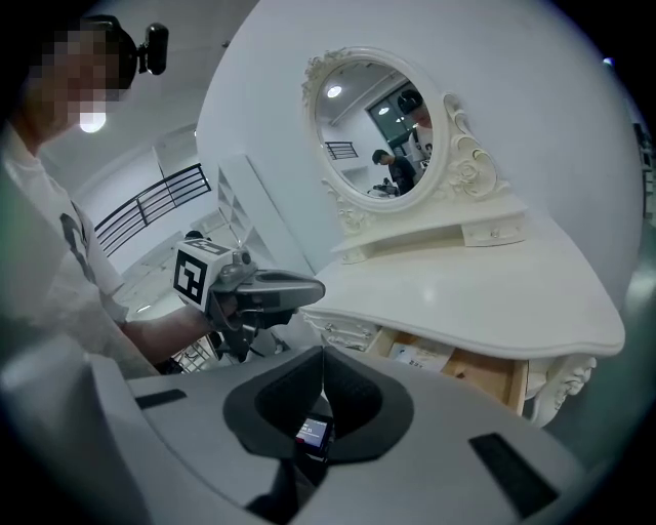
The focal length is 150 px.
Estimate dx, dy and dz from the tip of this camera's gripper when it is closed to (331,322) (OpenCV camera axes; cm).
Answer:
(3.1, 13.6, 43.6)

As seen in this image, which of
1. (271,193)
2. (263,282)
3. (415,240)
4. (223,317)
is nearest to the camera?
(223,317)

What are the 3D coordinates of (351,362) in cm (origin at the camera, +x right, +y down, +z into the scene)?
(1.5, 5.2, 8.0)

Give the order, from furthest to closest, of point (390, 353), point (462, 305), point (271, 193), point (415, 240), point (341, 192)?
point (271, 193)
point (341, 192)
point (415, 240)
point (390, 353)
point (462, 305)

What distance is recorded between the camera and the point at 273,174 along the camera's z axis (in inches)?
40.62

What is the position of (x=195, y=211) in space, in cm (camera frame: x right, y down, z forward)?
(-257.9, -116.3, 245.5)

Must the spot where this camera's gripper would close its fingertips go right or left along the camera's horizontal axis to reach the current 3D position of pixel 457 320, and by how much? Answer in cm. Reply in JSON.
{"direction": "right", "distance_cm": 23.1}

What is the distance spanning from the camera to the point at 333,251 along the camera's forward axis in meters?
0.75

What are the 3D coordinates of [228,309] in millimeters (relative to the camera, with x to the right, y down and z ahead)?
(-113, 46, 161)

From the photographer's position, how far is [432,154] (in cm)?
35.5

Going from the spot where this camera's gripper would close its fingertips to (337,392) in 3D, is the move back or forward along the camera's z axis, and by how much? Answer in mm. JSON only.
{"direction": "back", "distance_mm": 23}

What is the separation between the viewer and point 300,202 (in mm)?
1005

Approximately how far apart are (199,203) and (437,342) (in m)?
3.87

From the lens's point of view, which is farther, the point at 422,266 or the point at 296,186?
the point at 296,186

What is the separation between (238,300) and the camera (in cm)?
16.9

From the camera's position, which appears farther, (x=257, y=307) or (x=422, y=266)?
(x=422, y=266)

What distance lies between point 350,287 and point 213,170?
113.31 inches

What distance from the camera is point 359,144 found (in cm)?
52.5

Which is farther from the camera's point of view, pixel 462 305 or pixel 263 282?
pixel 462 305

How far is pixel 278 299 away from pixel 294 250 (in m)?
1.20

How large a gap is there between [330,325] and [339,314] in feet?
0.44

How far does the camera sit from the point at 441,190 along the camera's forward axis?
1.313 feet

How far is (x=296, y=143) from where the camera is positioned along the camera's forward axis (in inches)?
28.54

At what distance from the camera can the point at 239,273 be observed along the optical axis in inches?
7.40

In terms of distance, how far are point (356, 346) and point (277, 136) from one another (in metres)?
1.22

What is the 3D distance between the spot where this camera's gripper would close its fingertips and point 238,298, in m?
0.11

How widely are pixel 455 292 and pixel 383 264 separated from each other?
0.31 m
